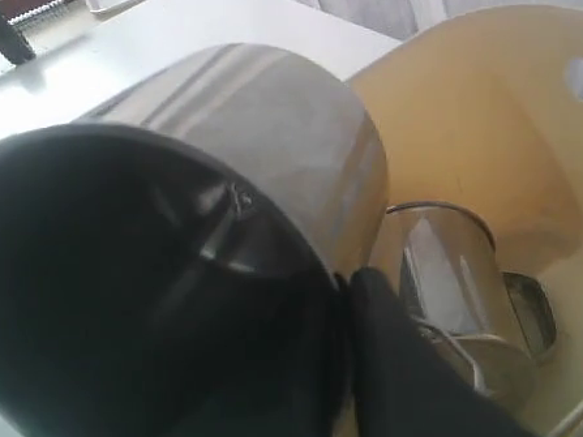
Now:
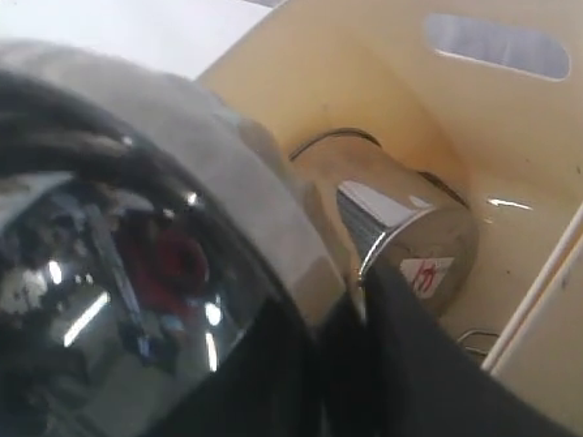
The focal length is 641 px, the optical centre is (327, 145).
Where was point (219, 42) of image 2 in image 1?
[346, 65]
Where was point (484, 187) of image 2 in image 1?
out of view
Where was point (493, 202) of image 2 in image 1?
out of view
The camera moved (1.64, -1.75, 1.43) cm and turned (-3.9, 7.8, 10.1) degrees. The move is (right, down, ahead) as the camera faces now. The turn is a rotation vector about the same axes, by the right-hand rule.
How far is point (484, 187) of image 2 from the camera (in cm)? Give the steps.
Same point in image 1: out of view, so can't triangulate
Depth ≈ 34.7 cm
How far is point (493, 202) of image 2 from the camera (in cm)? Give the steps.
Same point in image 1: out of view, so can't triangulate
Depth ≈ 34.2 cm
